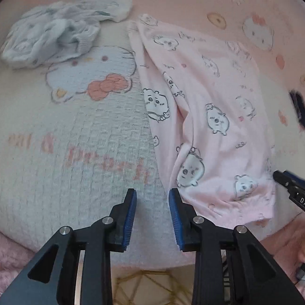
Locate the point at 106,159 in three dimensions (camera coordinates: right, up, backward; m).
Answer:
(-0.048, -0.007, -0.147)

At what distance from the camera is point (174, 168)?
148 mm

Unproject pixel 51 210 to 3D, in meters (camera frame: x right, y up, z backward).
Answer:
(-0.111, -0.063, -0.121)

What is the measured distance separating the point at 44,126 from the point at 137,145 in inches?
4.78

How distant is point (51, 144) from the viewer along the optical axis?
0.138 metres

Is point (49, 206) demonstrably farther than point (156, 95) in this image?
No

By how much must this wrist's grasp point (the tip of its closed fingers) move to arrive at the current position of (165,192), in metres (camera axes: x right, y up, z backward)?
(0.014, -0.004, -0.021)

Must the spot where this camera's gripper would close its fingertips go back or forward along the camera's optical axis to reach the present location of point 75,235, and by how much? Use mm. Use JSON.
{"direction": "back", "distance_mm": 64}

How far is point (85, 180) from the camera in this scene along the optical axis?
0.138m

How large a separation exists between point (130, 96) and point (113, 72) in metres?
0.049

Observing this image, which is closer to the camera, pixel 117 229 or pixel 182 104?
pixel 117 229

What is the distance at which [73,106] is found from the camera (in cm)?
15.3

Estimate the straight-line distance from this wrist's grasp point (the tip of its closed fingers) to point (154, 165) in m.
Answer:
0.036

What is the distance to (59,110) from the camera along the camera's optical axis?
0.487ft

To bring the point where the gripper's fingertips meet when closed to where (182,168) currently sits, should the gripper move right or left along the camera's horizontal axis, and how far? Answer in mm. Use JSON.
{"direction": "right", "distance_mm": 31}

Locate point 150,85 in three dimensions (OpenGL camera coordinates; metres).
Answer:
(-0.003, 0.085, -0.170)

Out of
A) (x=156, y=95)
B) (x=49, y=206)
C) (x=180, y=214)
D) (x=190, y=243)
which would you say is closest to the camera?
(x=190, y=243)

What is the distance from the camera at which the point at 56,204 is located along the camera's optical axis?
0.125m

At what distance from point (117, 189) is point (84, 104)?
10.9 cm

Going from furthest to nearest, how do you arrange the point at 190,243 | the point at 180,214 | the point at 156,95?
the point at 156,95 > the point at 180,214 > the point at 190,243

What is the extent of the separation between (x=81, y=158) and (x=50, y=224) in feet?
0.286

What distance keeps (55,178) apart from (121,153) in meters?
0.081

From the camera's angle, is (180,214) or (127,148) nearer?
(180,214)

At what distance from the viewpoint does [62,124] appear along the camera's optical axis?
14.6cm

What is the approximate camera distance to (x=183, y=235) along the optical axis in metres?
0.070

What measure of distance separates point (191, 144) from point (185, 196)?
0.187 feet

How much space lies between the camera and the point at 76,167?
0.457 feet
